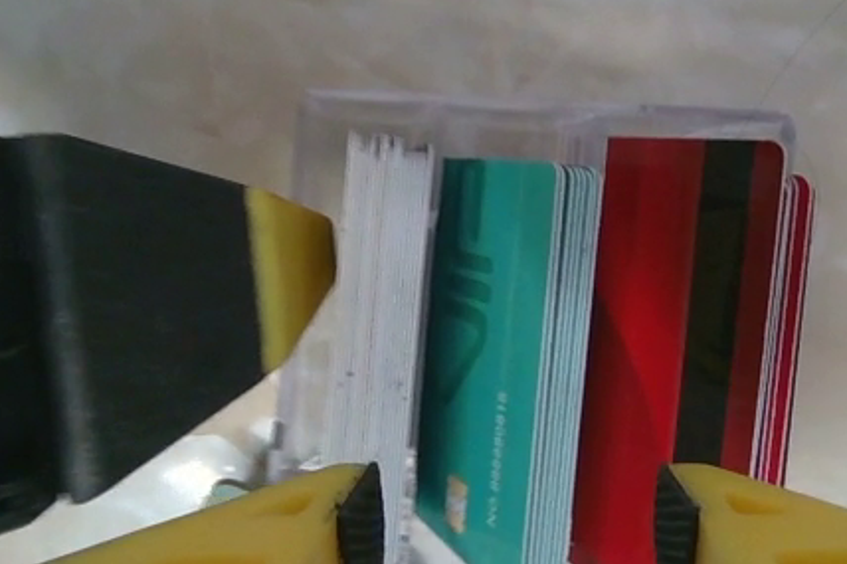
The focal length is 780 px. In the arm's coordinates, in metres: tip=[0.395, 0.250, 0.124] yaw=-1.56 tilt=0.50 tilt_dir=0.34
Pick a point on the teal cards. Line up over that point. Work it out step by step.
Teal cards: at (503, 359)
Spot straight below the gripper: (562, 412)
Error right in the picture: about -0.013 m
Error up in the picture: about 0.007 m
Picture right, in the arm's axes = (cos(yaw), sin(yaw)) = (cos(-1.56), sin(-1.56)) = (0.011, -1.000)
Picture up, in the arm's axes = (-sin(yaw), cos(yaw)) = (1.000, 0.011)
Move = error right * picture right + error up * picture up = -0.013 * (0.011, -1.000) + 0.007 * (1.000, 0.011) = (0.007, 0.013) m
Target = tip + move = (0.395, 0.250) + (0.007, 0.013) = (0.402, 0.263) m
Length of the move = sqrt(0.007^2 + 0.013^2) = 0.015 m
Already lined up (within 0.02 m)? 0.015 < 0.02, so yes
